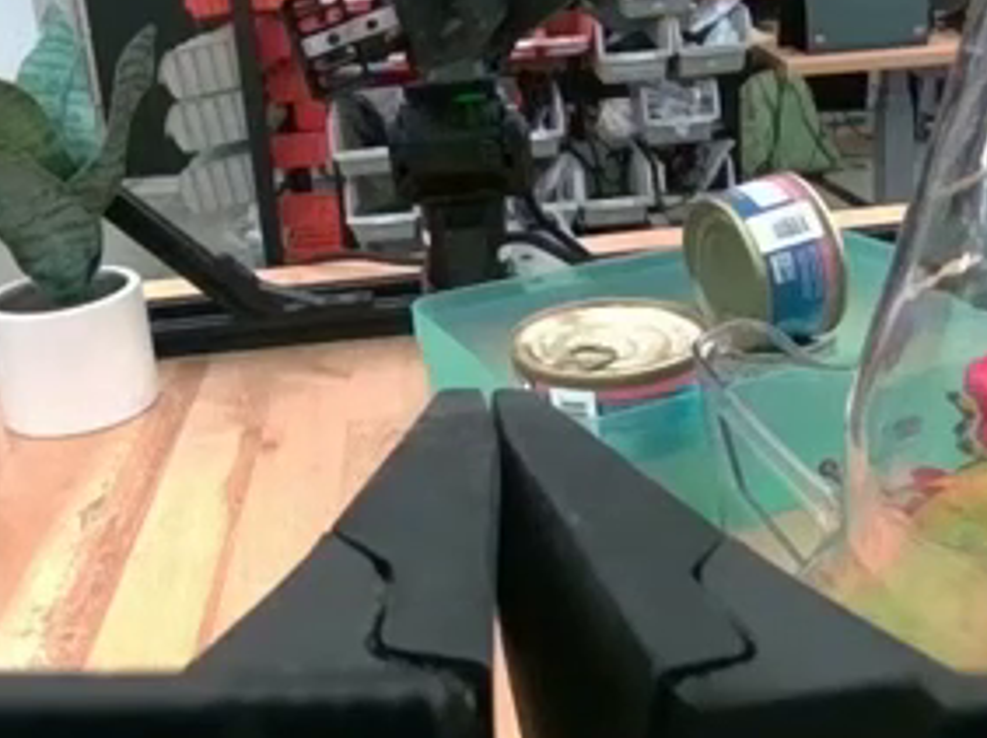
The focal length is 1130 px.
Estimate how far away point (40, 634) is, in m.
0.45
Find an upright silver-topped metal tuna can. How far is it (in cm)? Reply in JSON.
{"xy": [607, 351], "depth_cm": 46.4}
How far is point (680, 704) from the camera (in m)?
0.06
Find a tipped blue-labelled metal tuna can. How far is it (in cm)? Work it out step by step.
Pixel: (768, 253)
Opposite edges: (764, 176), (764, 334)
Size in the image = 334 - 176 = 158 px
True size ~ 7.5 cm
Distance = focal length * true size / size in the image = 1130 * 7.5 / 158 = 53.6 cm
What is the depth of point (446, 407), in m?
0.10
